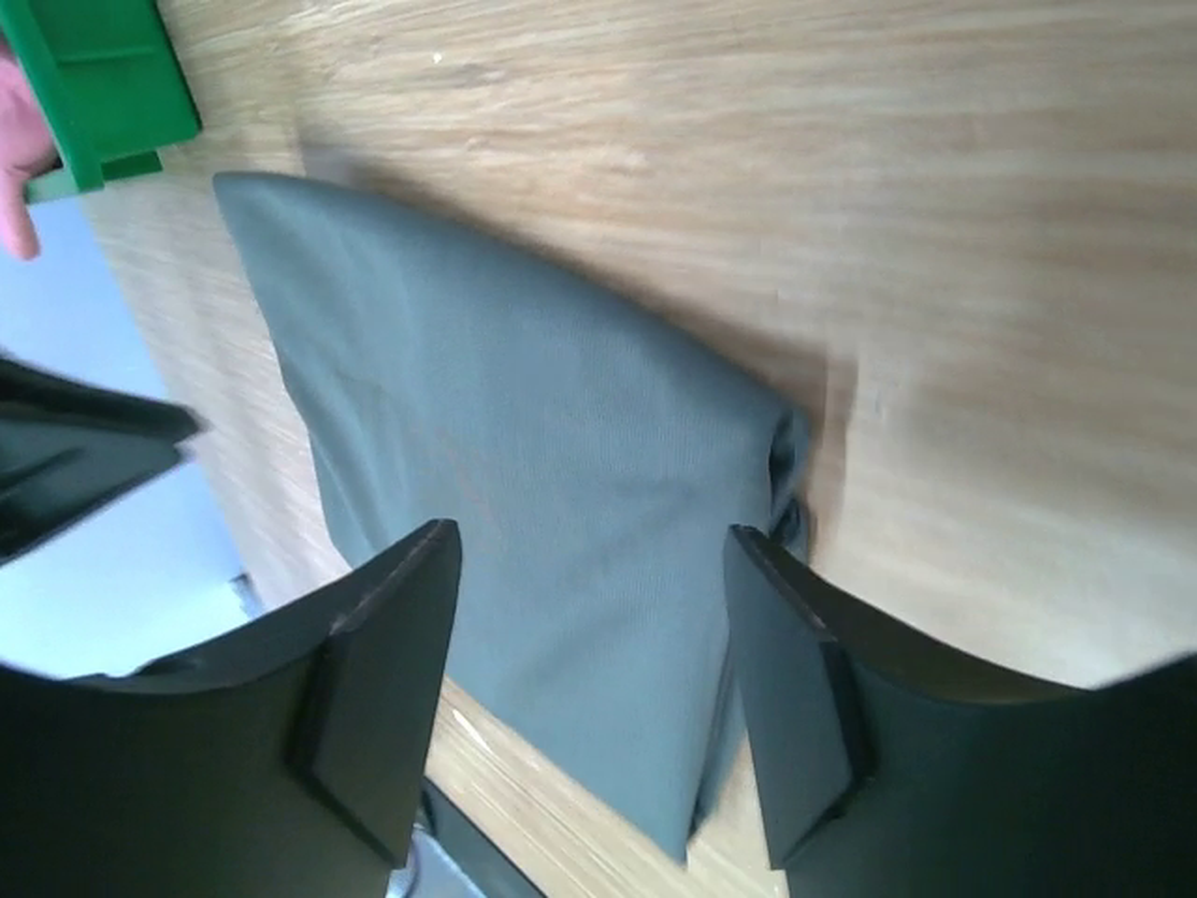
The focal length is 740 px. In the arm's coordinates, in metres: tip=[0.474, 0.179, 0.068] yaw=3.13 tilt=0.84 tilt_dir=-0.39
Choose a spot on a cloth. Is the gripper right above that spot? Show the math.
Cloth: at (472, 384)
Going straight down, the gripper lands at: (722, 452)
Error right in the picture ≈ -0.094 m
Error up in the picture ≈ -0.017 m, ignoring height (the point only appears above the landing spot because of the viewpoint)
Picture right, in the arm's axes = (cos(yaw), sin(yaw)) = (cos(3.13), sin(3.13)) = (-1.000, 0.012)
Picture up, in the arm's axes = (-sin(yaw), cos(yaw)) = (-0.012, -1.000)
Move = error right × picture right + error up × picture up = -0.094 × (-1.000, 0.012) + (-0.017) × (-0.012, -1.000) = (0.094, 0.016) m
Goal = tip + move = (0.474, 0.179) + (0.094, 0.016) = (0.568, 0.195) m
Distance to move = √(0.094² + 0.016²) = 0.095 m
Lined up (within 0.02 m)? 0.095 ≥ 0.02, so no
